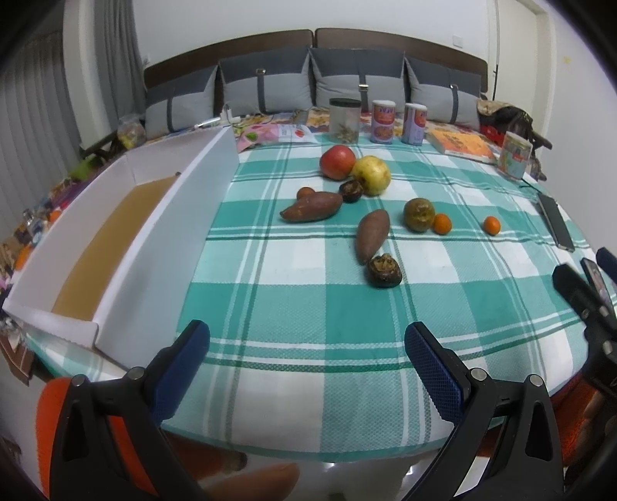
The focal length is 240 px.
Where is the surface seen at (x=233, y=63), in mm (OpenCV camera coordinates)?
(-444, -1183, 1066)

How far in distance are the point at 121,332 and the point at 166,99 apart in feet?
5.367

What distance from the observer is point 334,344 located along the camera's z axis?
0.699ft

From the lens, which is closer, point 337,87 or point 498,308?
point 498,308

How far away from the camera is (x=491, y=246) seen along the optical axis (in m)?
0.290

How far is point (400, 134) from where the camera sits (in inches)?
26.15

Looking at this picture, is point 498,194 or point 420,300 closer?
point 420,300

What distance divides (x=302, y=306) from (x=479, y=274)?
23.7 centimetres

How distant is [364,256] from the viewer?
0.891ft

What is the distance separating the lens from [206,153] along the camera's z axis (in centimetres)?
32.3

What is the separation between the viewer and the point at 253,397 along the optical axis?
179mm

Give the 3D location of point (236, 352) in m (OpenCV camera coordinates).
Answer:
(-0.067, 0.094, 0.211)

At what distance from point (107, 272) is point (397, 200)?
49.7 centimetres

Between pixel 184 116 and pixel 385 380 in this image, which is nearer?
pixel 385 380

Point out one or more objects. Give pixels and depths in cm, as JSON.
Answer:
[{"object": "red apple", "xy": [338, 162], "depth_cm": 39.2}, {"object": "yellow apple", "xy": [372, 174], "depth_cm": 35.2}, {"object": "green-and-white checked cloth", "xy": [309, 308], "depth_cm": 24.3}, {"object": "long white box", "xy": [127, 239], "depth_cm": 34.0}]

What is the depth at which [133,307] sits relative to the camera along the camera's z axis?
0.159 meters

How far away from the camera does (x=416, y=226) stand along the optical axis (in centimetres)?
30.6

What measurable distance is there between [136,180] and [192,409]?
0.583 meters
